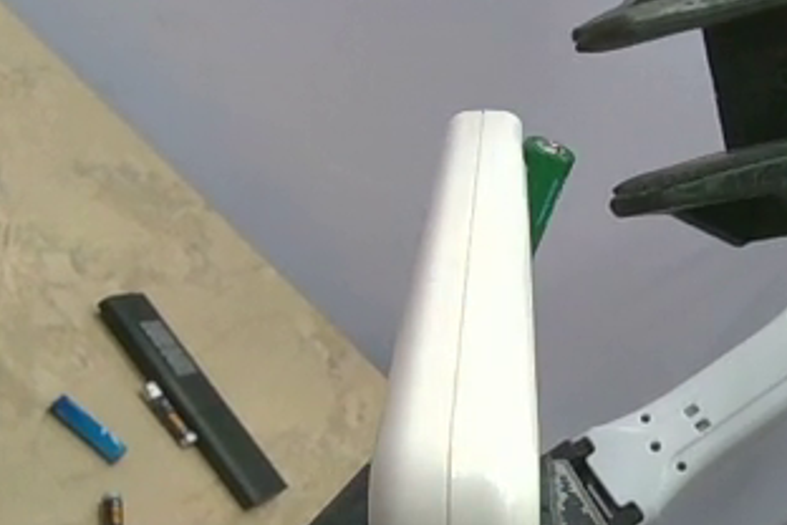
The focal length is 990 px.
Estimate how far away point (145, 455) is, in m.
0.53
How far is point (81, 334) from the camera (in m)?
0.56
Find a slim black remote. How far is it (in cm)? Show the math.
Position in the image: (190, 400)
Opposite edges: (114, 296), (269, 501)
Size in the image = √((269 − 114)² + (501 − 296)²) = 257 px
Actual size ≈ 15.4 cm
Depth = focal length × actual size / size in the image = 990 × 15.4 / 257 = 59.3 cm
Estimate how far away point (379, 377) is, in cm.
82.4
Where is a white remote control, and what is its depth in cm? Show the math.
Position in the image: (465, 432)
Opposite edges: (372, 471), (538, 471)
Size in the image = 538 − 372 = 166 px
Actual size ≈ 1.6 cm
Depth = focal length × actual size / size in the image = 990 × 1.6 / 166 = 9.5 cm
